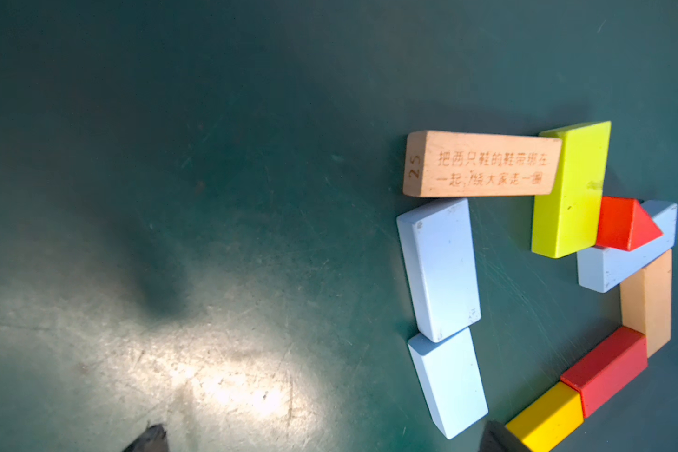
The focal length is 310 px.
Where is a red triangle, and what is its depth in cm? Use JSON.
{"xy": [622, 225], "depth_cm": 15.5}
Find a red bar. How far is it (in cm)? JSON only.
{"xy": [607, 369], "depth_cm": 20.2}
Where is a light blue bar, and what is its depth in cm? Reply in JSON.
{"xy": [448, 382], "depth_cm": 16.1}
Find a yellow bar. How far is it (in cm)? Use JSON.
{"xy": [546, 417], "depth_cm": 19.8}
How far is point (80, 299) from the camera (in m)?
0.112
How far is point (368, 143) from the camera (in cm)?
13.0
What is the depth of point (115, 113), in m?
0.102
